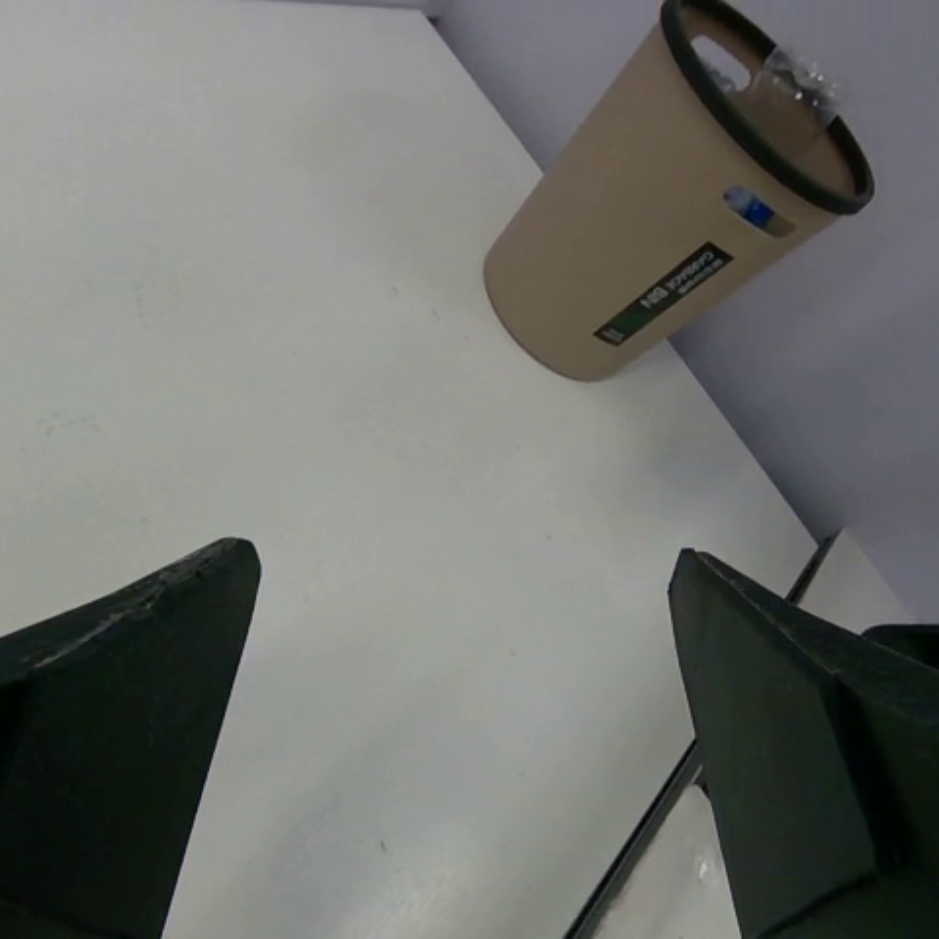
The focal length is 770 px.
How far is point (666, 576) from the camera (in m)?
0.619
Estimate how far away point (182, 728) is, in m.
0.117
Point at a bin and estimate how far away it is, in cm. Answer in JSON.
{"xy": [636, 233], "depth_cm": 53.4}
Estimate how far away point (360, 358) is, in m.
0.539
